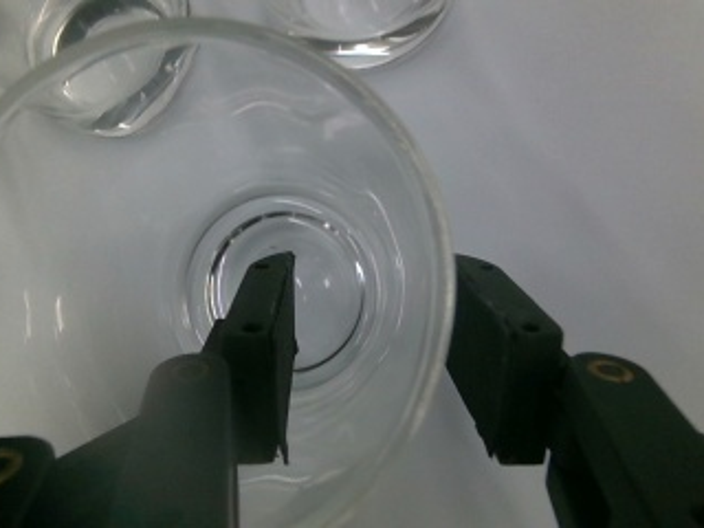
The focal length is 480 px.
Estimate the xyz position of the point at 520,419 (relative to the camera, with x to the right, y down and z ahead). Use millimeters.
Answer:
(27, 25, 78)

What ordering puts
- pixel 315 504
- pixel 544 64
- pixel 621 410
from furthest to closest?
1. pixel 544 64
2. pixel 315 504
3. pixel 621 410

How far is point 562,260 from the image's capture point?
0.143m

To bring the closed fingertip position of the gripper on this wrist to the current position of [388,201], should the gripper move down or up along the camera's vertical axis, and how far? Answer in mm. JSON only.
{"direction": "up", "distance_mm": 26}

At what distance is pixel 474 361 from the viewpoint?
89mm

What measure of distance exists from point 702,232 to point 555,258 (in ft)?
0.136

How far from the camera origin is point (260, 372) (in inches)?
2.92

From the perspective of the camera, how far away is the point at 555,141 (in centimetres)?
15.1

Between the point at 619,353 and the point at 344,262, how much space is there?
8.2 cm

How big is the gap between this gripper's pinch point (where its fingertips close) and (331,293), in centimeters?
3.6

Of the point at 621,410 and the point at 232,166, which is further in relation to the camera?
the point at 232,166

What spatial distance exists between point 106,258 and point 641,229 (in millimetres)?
168

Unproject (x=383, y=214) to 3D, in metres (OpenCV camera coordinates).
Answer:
(0.010, -0.016, 0.151)

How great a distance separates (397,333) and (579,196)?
69 mm

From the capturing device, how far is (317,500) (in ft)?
0.446

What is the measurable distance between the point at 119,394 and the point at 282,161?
91 mm

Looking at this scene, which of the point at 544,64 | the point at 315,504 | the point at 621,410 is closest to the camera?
the point at 621,410

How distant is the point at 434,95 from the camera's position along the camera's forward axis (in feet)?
0.519

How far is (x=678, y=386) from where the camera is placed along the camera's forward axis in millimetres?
134

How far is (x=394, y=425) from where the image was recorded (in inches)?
5.44

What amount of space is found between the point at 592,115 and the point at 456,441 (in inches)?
4.22

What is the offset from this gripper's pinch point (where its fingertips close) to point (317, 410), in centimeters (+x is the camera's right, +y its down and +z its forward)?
(-1.3, 3.7, 2.9)

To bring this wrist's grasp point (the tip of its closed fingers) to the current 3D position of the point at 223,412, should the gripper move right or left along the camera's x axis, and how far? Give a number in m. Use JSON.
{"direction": "left", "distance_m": 0.019}

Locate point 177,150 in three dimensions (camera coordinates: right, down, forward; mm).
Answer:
(-61, -39, 163)

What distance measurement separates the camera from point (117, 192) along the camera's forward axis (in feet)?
0.532

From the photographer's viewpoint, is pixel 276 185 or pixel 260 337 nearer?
pixel 260 337

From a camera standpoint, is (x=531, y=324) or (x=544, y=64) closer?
(x=531, y=324)
